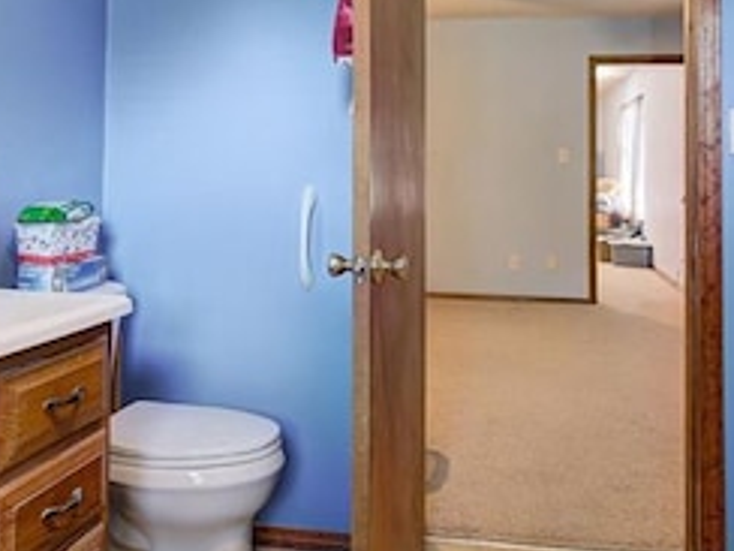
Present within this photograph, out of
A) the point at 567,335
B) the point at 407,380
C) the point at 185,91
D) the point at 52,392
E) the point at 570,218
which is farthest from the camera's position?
the point at 570,218

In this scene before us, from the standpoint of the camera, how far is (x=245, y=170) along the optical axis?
2.12 m

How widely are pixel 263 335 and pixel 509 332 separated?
2.97 meters

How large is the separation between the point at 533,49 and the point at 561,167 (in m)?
0.98

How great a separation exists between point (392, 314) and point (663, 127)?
6.56 meters

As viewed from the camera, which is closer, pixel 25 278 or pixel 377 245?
pixel 377 245

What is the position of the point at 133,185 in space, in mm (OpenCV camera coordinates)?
(-701, -292, 2183)

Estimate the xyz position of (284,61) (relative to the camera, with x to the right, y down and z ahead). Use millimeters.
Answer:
(-238, -640, 2047)

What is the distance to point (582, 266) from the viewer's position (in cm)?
578

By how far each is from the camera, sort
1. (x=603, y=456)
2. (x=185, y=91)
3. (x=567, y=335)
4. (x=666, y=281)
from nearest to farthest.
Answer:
(x=185, y=91), (x=603, y=456), (x=567, y=335), (x=666, y=281)

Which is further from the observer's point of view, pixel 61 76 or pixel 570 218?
pixel 570 218

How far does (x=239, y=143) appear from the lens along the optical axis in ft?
6.92

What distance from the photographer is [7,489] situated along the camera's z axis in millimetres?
1161

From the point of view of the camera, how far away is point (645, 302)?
5.88 meters

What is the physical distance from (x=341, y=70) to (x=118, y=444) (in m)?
1.12

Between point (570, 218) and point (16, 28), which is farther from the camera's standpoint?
point (570, 218)

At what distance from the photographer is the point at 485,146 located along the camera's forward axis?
5.80 meters

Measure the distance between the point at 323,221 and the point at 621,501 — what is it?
4.45ft

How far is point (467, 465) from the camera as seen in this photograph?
272 cm

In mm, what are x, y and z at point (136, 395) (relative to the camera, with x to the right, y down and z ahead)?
(-681, 337, 2238)

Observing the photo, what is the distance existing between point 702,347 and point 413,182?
0.90 metres

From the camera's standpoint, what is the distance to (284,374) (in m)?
2.16

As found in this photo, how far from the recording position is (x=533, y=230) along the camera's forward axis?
5.82 m
